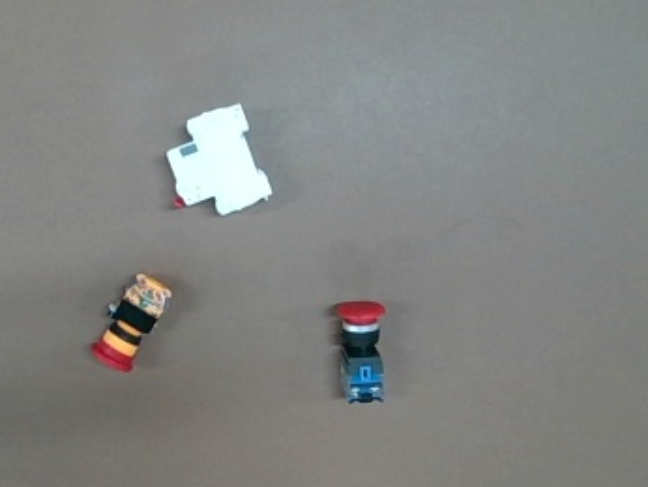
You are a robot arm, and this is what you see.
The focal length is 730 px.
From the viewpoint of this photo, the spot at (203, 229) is 589mm away.
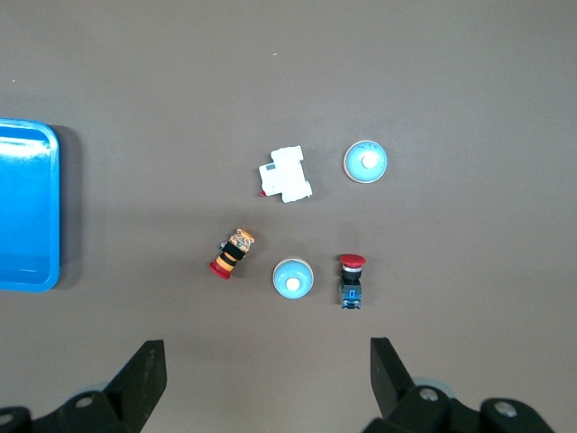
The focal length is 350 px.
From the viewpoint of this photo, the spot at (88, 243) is 560mm away.
